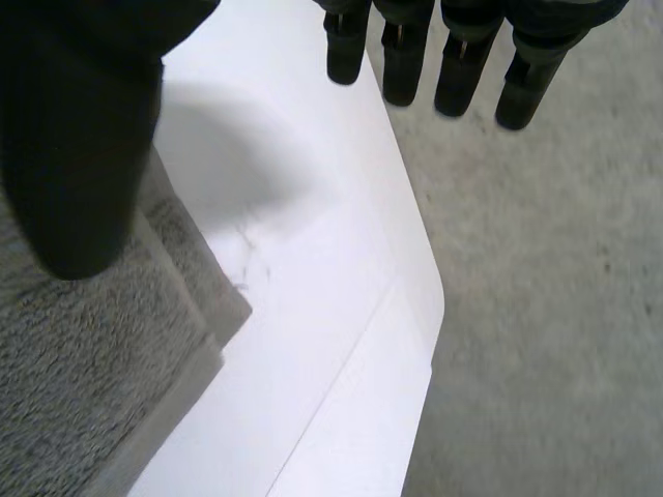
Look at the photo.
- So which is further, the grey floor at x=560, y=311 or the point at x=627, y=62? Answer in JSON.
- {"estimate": "grey floor at x=560, y=311"}
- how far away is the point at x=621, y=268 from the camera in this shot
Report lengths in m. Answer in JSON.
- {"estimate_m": 0.510}
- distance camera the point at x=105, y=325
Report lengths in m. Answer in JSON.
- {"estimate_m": 0.144}
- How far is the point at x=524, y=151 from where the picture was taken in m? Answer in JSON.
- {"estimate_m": 0.506}
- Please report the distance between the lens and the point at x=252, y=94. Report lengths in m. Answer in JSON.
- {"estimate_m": 0.262}
